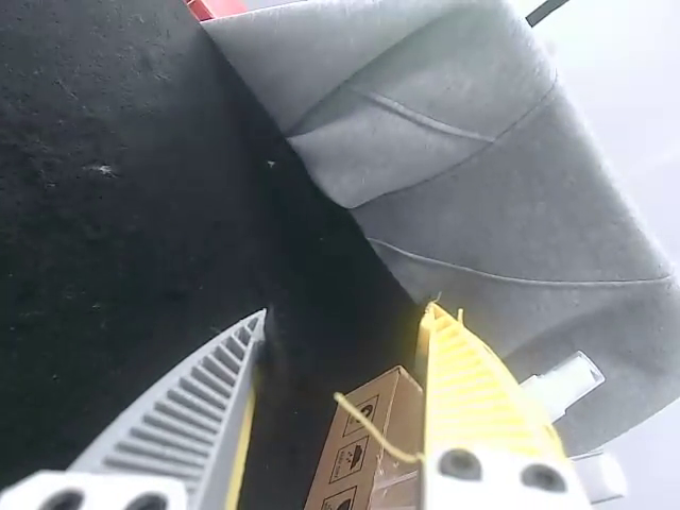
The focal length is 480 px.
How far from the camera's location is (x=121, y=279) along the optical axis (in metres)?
0.239

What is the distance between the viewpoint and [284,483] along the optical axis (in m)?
0.246

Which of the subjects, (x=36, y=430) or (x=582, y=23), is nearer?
(x=36, y=430)

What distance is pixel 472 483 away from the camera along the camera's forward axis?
2.99 inches

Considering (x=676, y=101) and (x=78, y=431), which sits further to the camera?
(x=676, y=101)

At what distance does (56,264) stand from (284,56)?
28.2 cm

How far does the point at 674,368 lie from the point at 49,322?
519 millimetres

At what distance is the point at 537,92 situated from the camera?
1.118ft

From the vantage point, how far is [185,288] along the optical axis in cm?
26.7

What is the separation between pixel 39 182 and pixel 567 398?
278mm

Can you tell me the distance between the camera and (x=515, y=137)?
1.196 ft

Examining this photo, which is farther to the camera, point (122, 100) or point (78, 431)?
point (122, 100)

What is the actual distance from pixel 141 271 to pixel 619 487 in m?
0.240

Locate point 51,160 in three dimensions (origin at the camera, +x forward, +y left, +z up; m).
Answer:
(0.246, 0.140, 0.046)

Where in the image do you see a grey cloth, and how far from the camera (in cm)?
[445, 159], 39.4 cm

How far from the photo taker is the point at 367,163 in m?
0.417

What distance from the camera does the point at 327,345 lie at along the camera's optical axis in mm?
336

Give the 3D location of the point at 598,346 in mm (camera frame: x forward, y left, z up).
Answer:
(448, -249, -87)
